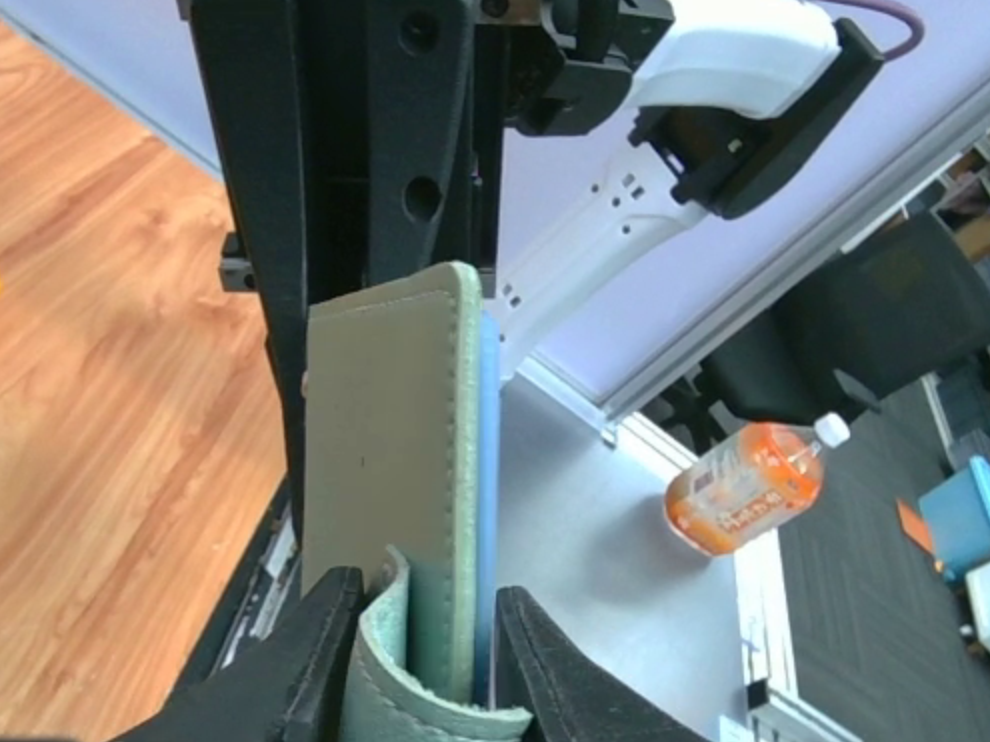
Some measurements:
Would a gripper entering from the left border of the photo reach the orange bottle seen at (747, 489) sooner than one entering from the right border?

no

If arms enter from the left and right edges of the photo and the nearer arm always does the grasp, should the right arm take the orange bottle seen at (747, 489)?

yes

